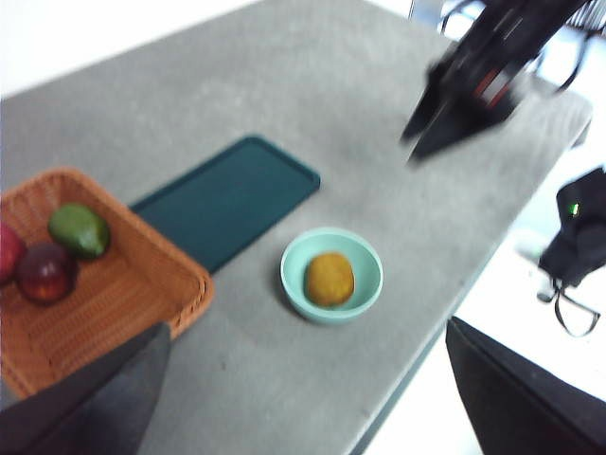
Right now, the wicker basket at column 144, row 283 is 45 centimeters from the gripper tips.
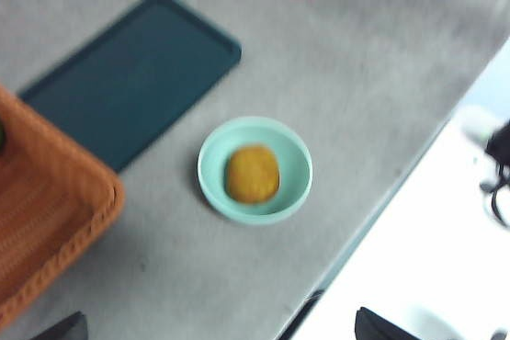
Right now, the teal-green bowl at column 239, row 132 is 37 centimeters from the gripper tips.
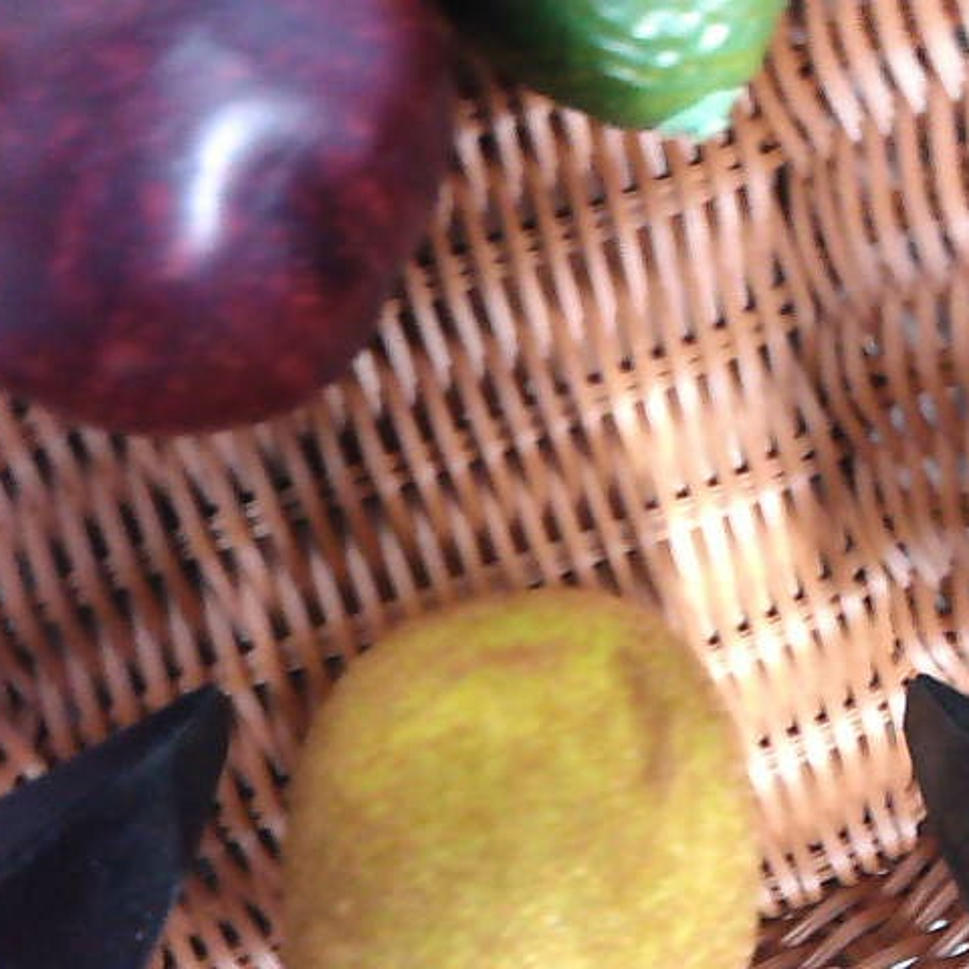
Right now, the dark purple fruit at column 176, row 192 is 8 centimeters from the gripper tips.
